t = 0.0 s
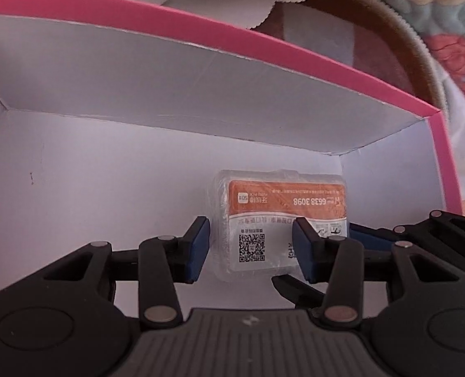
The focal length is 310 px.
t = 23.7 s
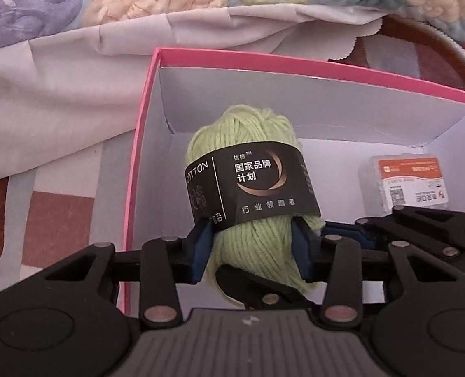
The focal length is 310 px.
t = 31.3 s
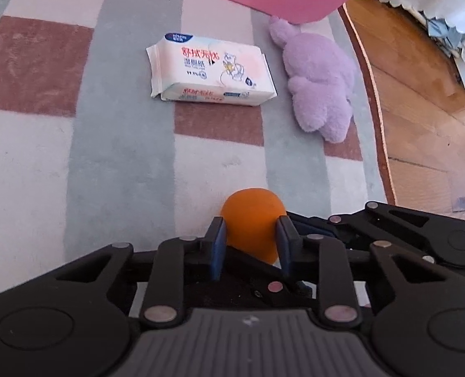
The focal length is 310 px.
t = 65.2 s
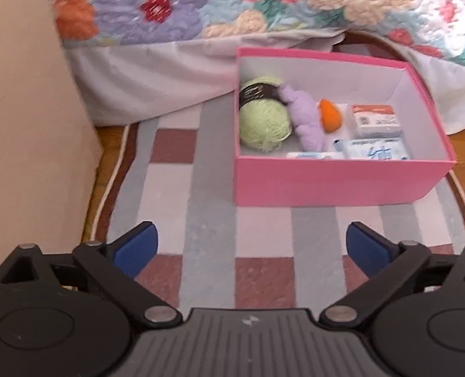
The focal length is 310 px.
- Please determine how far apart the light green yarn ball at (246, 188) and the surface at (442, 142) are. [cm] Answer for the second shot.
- 24.9 cm.
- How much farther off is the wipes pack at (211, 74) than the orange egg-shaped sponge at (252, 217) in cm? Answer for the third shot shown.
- 2.8 cm.
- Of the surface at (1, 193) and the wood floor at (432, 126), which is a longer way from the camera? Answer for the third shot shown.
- The wood floor at (432, 126).
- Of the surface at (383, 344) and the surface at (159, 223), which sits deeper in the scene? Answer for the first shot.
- The surface at (159, 223).
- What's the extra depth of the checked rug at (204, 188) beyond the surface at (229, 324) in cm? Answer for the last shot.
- 35.8 cm.
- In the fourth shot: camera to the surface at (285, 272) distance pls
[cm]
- 35.9 cm.
